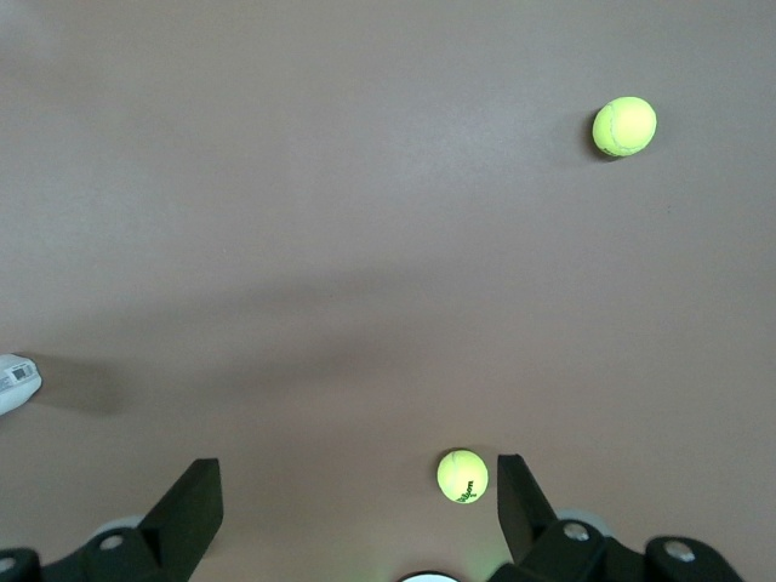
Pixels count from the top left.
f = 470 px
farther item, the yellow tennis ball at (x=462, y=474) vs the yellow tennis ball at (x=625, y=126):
The yellow tennis ball at (x=462, y=474)
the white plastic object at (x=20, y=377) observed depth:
61.4 cm
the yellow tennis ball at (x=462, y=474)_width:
6.6 cm
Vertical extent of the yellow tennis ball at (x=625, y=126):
5.5 cm
